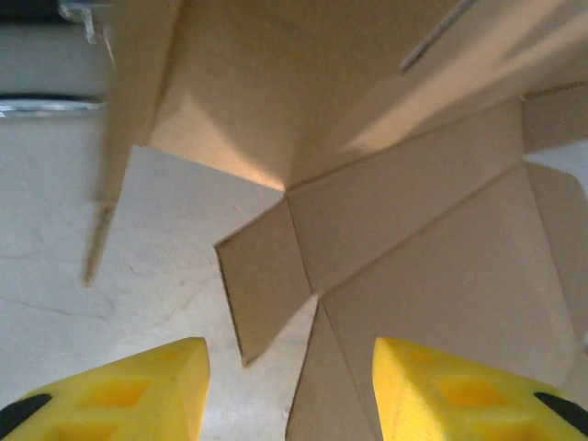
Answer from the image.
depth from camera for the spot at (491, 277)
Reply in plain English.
Close to 220 millimetres.
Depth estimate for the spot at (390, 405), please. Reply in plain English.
The spot at (390, 405) sits about 80 millimetres away.
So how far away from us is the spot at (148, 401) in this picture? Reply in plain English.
The spot at (148, 401) sits about 62 millimetres away.
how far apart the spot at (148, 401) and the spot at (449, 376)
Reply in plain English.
Just about 56 millimetres.
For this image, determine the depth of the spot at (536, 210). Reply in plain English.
About 239 millimetres.
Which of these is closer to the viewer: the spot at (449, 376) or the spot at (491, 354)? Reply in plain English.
That would be the spot at (449, 376).
